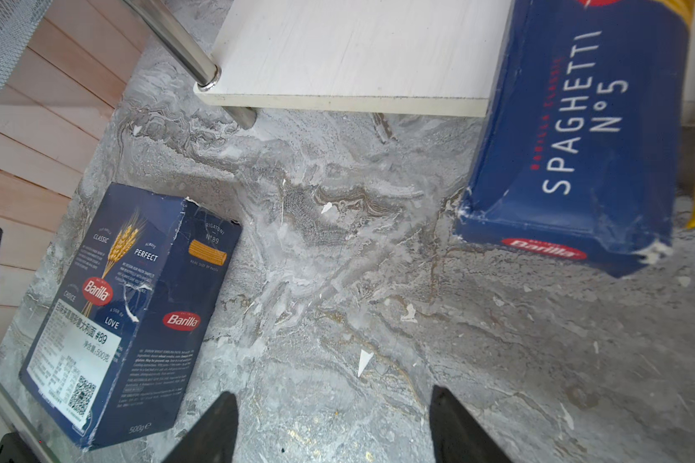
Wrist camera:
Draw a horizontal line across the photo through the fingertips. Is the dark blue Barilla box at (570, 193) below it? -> No
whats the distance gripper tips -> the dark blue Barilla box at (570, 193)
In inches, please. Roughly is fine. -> Approximately 5 inches
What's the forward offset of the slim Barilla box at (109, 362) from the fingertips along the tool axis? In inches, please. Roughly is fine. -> Approximately 4 inches
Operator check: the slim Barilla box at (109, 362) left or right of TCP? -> Left
